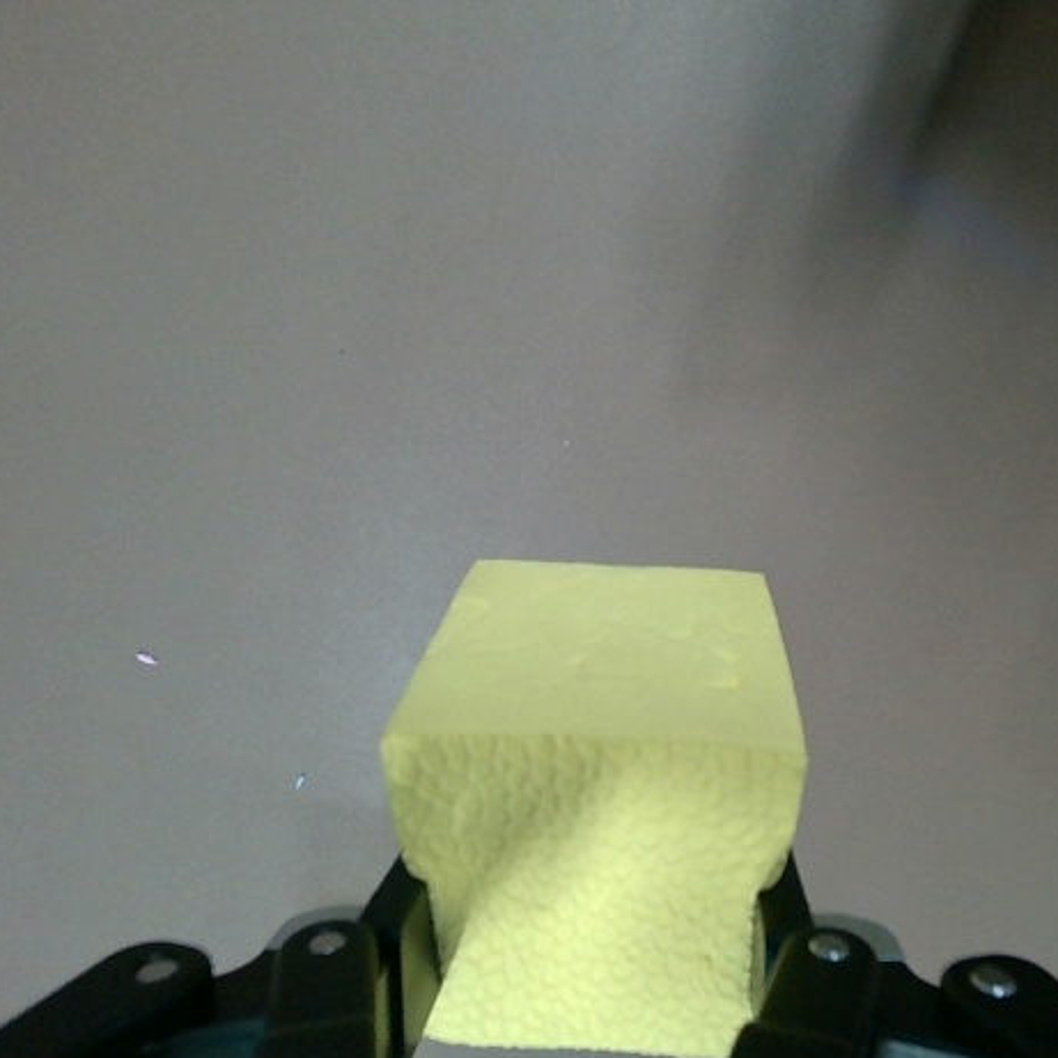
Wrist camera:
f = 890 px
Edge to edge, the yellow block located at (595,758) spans 6 cm.
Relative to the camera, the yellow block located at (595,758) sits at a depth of 13 cm.
